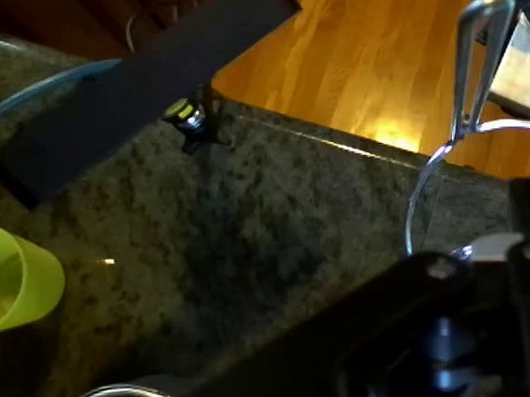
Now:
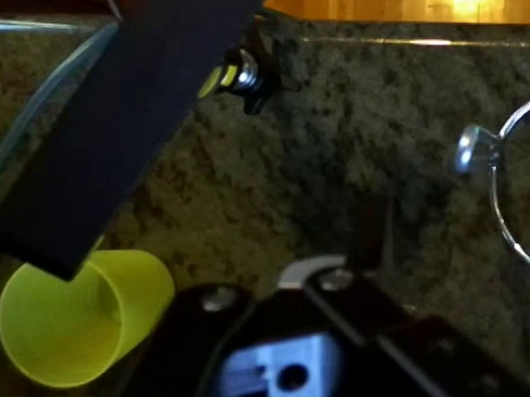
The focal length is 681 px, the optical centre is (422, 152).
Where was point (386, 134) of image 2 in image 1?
[283, 205]
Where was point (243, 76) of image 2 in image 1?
[192, 119]
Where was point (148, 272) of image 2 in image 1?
[51, 268]
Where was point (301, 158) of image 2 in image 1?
[208, 206]
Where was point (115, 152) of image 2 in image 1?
[99, 129]
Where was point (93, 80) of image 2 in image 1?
[102, 78]
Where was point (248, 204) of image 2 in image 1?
[152, 234]
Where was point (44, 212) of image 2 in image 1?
[34, 155]
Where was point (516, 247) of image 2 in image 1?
hidden
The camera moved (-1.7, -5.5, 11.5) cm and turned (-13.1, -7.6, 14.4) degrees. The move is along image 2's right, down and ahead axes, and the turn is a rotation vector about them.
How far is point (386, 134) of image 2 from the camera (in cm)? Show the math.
Same point in image 1: (283, 205)
Lens distortion: small
With the camera's turn undone = (283, 205) rotated by (13.1, 7.6, -14.4) degrees = (372, 72)
Parallax in y = 72 - 134 = -62 px
Pixels from centre = 72 - 152 = -80 px
Depth = (focal length * move down - pixels from centre * move ahead) / parallax = (681 * (-5.5) - (-80) * 11.5) / (-62) = (-3745.5 - (-920)) / (-62) = -2825.5 / (-62) = 45.6 cm
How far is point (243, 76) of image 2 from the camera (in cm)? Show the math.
Same point in image 1: (192, 119)
Lens distortion: small
With the camera's turn undone = (192, 119) rotated by (13.1, 7.6, -14.4) degrees = (263, 12)
Parallax in y = 12 - 76 = -64 px
Pixels from centre = 12 - 152 = -140 px
Depth = (focal length * move down - pixels from centre * move ahead) / parallax = (681 * (-5.5) - (-140) * 11.5) / (-64) = (-3745.5 - (-1610)) / (-64) = -2135.5 / (-64) = 33.4 cm
